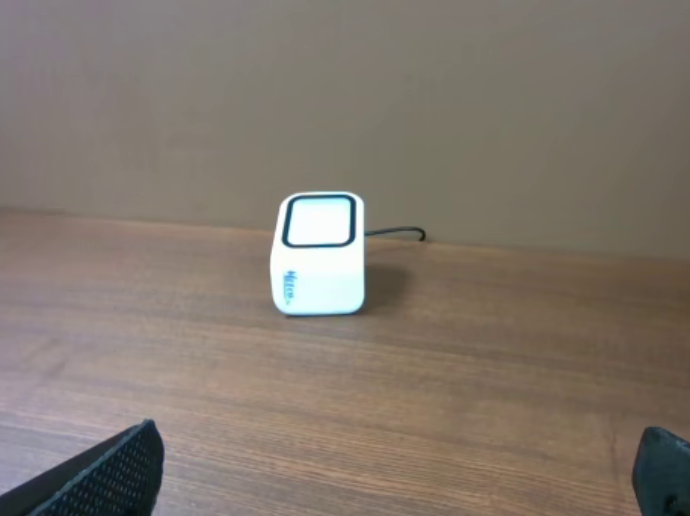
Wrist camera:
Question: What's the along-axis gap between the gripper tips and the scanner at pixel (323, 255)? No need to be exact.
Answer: The scanner at pixel (323, 255): 35 cm.

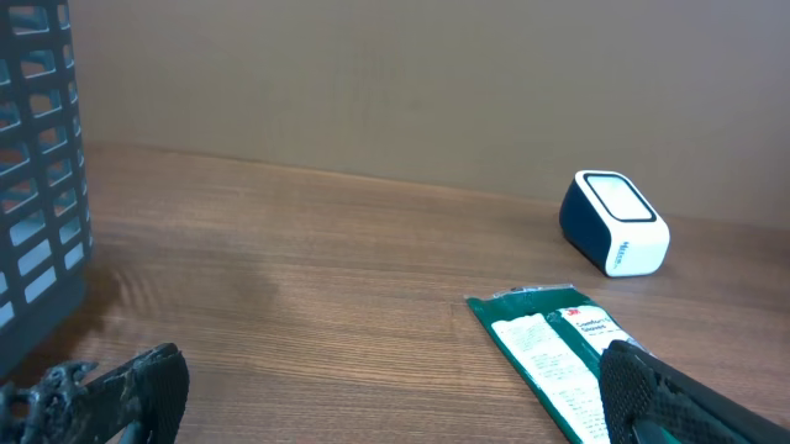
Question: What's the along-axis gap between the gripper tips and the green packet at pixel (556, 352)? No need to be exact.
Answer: The green packet at pixel (556, 352): 18 cm.

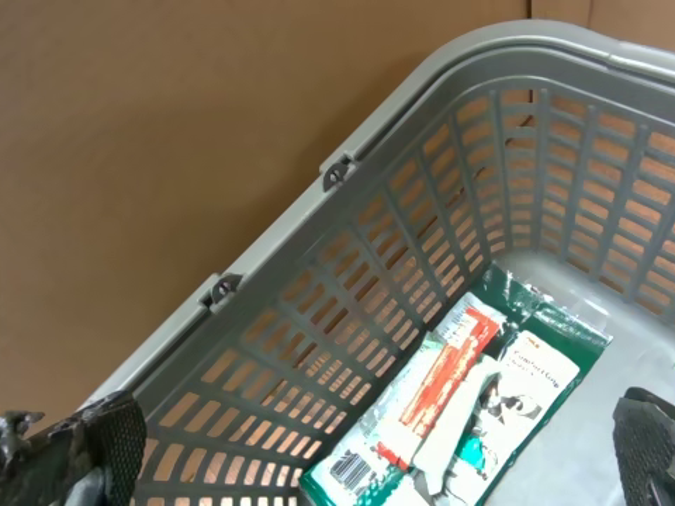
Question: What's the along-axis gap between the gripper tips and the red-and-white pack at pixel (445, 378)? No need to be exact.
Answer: The red-and-white pack at pixel (445, 378): 24 cm.

